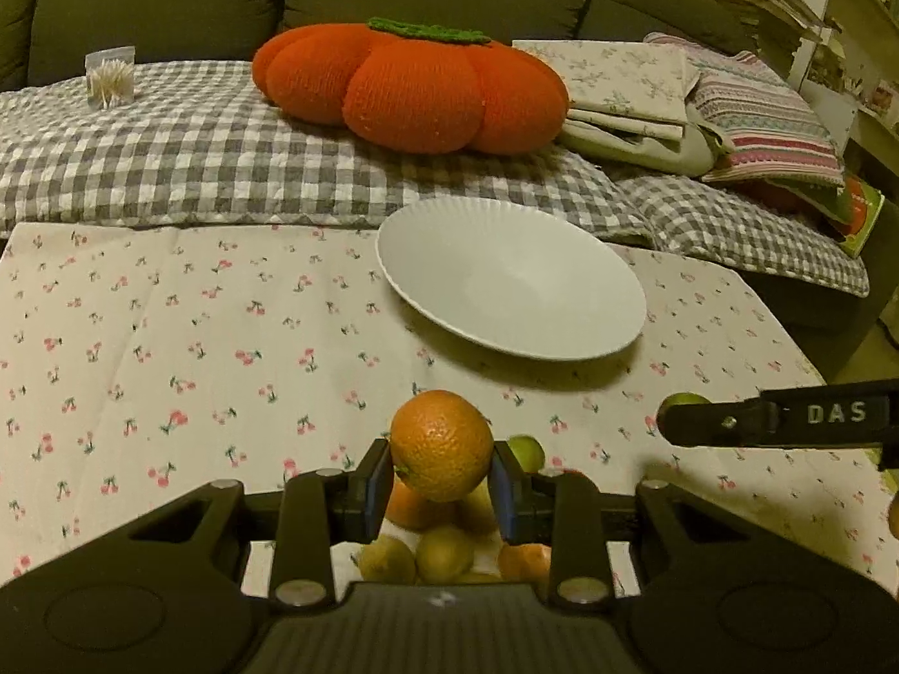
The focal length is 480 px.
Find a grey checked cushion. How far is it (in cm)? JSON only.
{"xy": [692, 218], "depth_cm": 53.1}
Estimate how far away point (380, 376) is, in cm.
29.5
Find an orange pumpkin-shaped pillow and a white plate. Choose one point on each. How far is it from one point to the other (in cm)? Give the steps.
Orange pumpkin-shaped pillow: at (406, 87), depth ~ 38.2 cm
White plate: at (506, 276), depth ~ 40.5 cm
Gap across the image ~ 18.9 cm
Depth gap = 40.5 - 38.2 = 2.3 cm
Distance = sqrt(gap across the image**2 + depth gap**2) = sqrt(18.9**2 + 2.3**2) = 19.0 cm
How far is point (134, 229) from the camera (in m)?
0.367
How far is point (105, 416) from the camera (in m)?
0.230
